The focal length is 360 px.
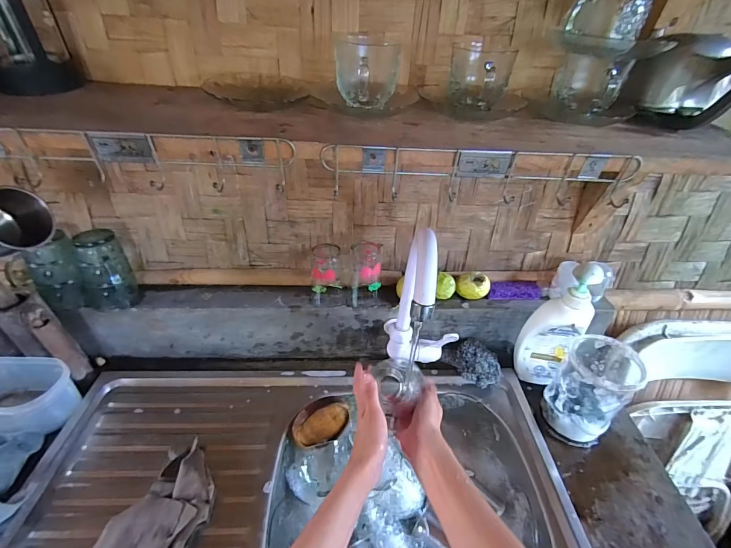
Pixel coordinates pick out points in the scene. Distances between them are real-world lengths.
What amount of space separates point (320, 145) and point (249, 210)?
29.0cm

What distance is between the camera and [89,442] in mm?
567

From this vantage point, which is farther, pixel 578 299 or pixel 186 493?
pixel 578 299

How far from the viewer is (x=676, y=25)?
47.8 centimetres

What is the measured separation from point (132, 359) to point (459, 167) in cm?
68.2

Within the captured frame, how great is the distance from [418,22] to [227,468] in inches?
27.57

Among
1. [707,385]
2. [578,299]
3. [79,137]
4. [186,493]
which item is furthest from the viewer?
[707,385]

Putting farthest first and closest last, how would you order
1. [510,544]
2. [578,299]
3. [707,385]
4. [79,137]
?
[707,385] → [578,299] → [79,137] → [510,544]

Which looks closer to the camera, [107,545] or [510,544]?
[510,544]

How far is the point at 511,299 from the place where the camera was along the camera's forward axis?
0.663 metres

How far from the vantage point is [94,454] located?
547 mm

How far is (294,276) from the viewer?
2.217 feet

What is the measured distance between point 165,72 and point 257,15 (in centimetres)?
15.5

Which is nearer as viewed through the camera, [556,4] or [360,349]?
[556,4]

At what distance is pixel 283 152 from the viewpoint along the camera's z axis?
38.6 centimetres

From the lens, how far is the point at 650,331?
68.4cm

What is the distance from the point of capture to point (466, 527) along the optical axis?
344 mm

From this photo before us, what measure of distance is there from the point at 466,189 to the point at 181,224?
19.96 inches

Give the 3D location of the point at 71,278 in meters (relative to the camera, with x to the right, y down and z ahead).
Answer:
(-0.492, 0.008, 0.600)

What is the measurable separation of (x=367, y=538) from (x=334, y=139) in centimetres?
53.7

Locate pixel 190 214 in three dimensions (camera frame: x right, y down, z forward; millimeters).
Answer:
(-309, -105, 633)

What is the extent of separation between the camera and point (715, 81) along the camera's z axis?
0.440 metres

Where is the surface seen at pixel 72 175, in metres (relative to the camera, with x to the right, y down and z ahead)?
(-0.487, -0.163, 0.595)
